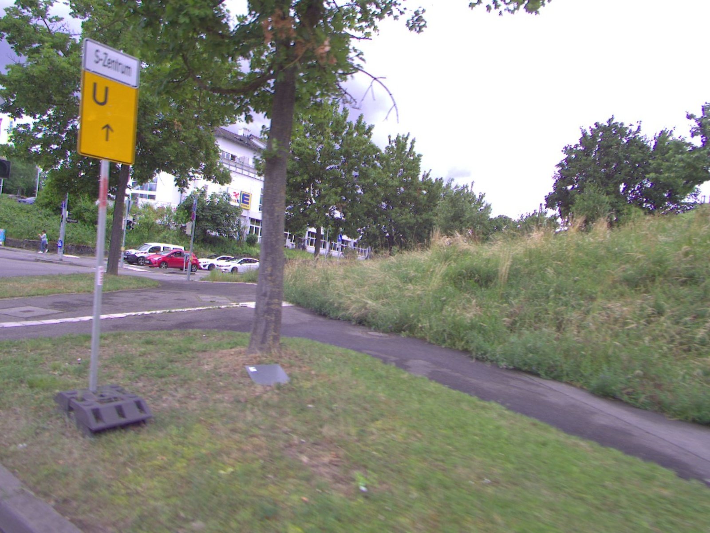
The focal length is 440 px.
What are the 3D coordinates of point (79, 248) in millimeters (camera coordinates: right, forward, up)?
(-21496, 33624, 1310)

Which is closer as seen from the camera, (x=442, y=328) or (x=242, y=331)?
(x=242, y=331)

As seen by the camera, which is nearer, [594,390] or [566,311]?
[594,390]

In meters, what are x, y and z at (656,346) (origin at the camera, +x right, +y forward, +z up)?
(5.07, 7.50, -1.29)

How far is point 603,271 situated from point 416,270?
16.1ft

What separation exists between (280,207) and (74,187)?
1330 centimetres

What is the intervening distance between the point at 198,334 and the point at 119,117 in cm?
437

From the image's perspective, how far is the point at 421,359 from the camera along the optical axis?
7.28 meters

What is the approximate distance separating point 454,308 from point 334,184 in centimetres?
2073

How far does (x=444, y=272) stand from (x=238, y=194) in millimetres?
45668

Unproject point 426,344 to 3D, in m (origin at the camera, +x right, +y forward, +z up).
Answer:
(1.41, 8.69, -1.49)

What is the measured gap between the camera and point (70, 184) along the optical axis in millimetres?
15323

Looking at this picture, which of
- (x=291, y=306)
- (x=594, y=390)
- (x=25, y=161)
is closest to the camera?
(x=594, y=390)

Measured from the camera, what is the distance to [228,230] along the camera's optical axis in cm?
4402

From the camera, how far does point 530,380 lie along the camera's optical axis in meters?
6.58

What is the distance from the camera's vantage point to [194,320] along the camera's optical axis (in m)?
8.71

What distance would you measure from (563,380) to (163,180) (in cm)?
5104

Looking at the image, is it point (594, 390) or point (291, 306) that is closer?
point (594, 390)

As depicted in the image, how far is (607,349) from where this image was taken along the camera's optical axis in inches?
272

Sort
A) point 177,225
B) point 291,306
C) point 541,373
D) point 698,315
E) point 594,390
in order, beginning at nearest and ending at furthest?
1. point 594,390
2. point 541,373
3. point 698,315
4. point 291,306
5. point 177,225

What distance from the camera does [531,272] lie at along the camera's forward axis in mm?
11497

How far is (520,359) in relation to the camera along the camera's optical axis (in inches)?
277

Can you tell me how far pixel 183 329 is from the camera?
777 cm
